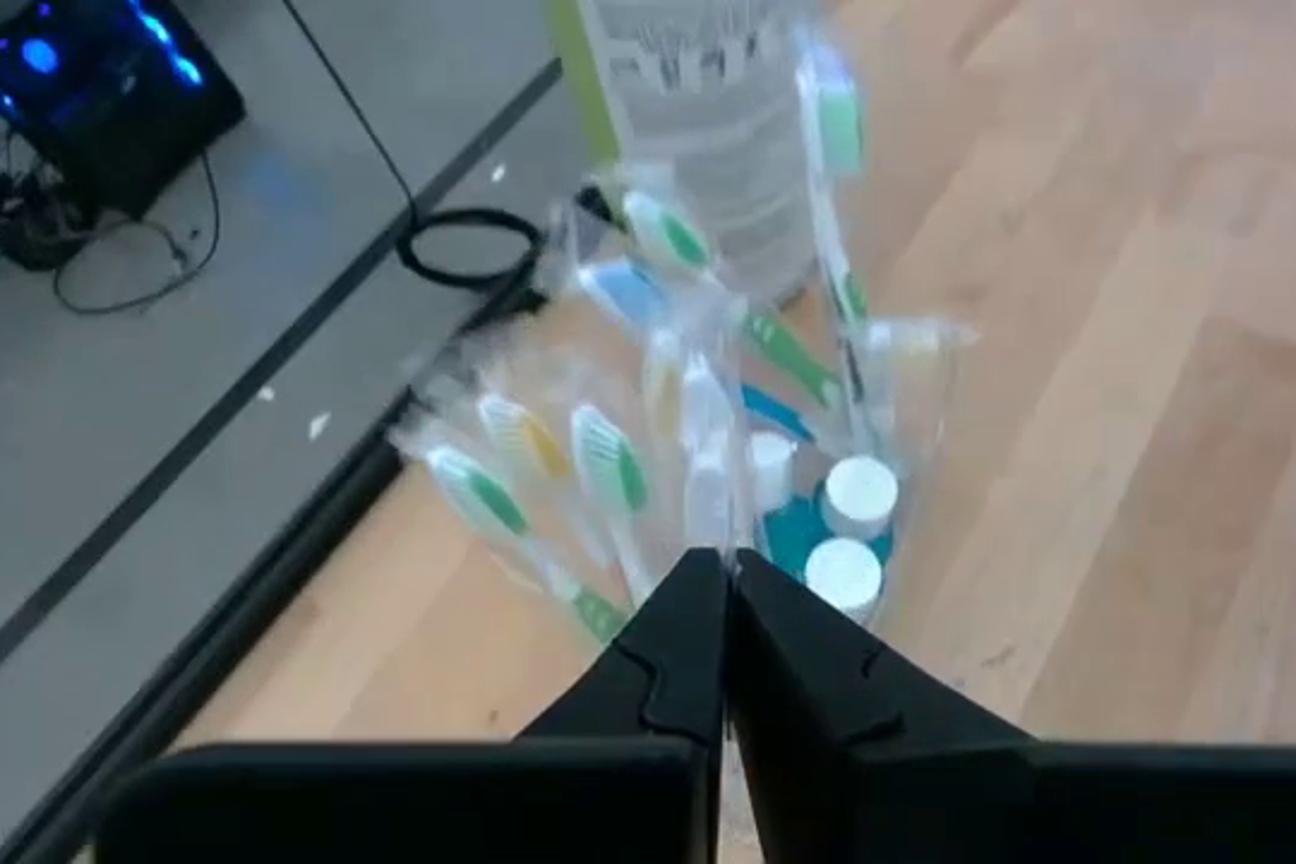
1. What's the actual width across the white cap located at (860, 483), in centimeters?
Around 2.2 centimeters.
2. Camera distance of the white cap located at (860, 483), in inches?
Around 9.8 inches.
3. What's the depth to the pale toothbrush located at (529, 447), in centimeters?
Around 19.2 centimeters.
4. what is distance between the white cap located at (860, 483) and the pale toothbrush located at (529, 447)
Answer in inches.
Around 4.5 inches.
